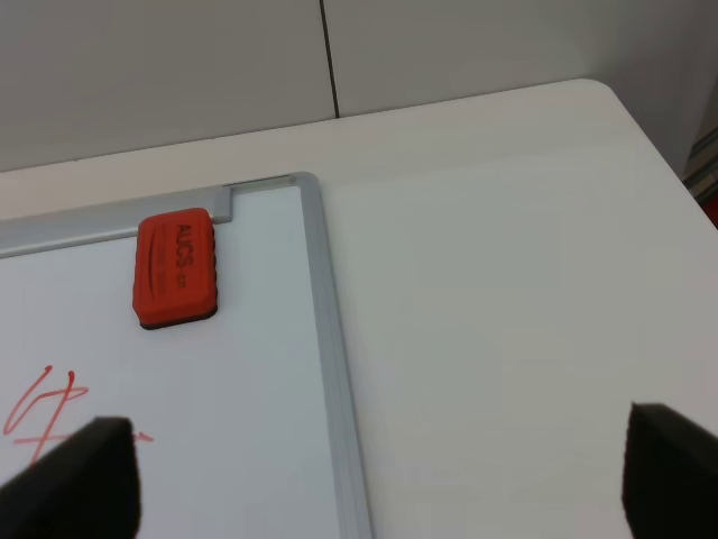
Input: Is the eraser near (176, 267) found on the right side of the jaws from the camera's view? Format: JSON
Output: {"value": false}
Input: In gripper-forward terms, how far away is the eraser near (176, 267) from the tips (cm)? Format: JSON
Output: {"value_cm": 37.5}
